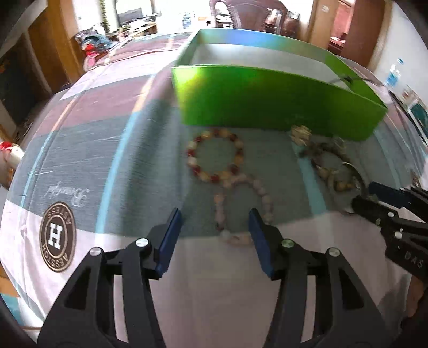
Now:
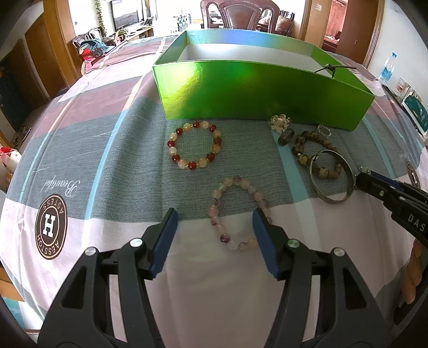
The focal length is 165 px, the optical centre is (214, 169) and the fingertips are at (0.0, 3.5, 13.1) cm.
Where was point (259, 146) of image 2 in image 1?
[280, 158]
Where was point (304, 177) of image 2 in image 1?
[323, 191]
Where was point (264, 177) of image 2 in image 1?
[285, 191]
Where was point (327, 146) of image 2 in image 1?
[342, 158]
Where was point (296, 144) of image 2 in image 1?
[315, 156]
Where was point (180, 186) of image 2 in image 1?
[202, 200]
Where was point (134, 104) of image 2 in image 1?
[147, 106]
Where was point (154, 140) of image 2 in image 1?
[171, 148]
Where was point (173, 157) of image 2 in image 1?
[193, 169]
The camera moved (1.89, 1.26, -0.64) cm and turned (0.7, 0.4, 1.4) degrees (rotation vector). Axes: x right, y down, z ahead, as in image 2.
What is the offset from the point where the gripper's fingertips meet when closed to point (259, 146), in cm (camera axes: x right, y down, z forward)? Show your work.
Same point in image 1: (280, 158)
Lens distortion: too large to triangulate
Estimated depth ≈ 16.3 cm
Right of the camera ≈ 4.6 cm
Down from the camera ≈ -2.4 cm
From the fingertips = (right, down, depth) − fingertips = (4.6, -2.4, 16.3) − (0.0, 3.5, 13.1) = (4.6, -5.9, 3.2) cm
Is that point where the fingertips would close? no
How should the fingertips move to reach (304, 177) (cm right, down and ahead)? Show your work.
Same point in image 1: (323, 191)
Lens distortion: too large to triangulate
Estimated depth ≈ 14.4 cm
Right of the camera ≈ 8.8 cm
Down from the camera ≈ 0.8 cm
From the fingertips = (right, down, depth) − fingertips = (8.8, 0.8, 14.4) − (0.0, 3.5, 13.1) = (8.8, -2.7, 1.3) cm
Is that point where the fingertips would close? no
